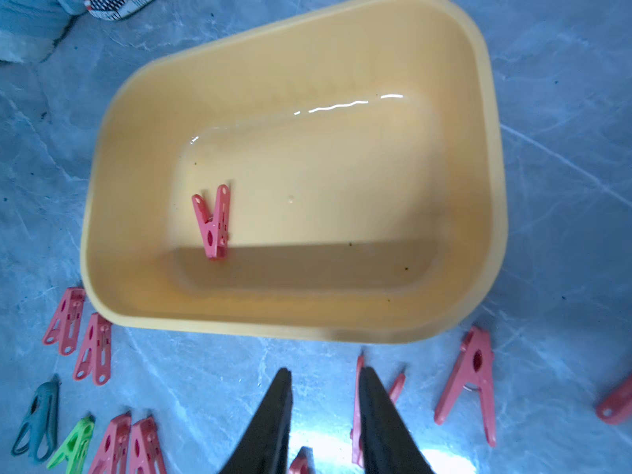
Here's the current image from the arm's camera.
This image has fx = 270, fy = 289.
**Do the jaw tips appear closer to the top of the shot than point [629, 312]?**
no

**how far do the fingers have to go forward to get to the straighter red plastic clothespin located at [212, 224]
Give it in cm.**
12.5 cm

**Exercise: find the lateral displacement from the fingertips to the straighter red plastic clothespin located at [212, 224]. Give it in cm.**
left by 8.3 cm

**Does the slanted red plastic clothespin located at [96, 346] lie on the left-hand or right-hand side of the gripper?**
left

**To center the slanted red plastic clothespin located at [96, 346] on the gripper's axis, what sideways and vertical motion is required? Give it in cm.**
left by 19.0 cm, down by 9.6 cm

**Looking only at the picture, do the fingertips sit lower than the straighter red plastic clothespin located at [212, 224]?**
yes

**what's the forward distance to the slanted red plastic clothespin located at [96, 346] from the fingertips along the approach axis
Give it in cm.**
9.8 cm

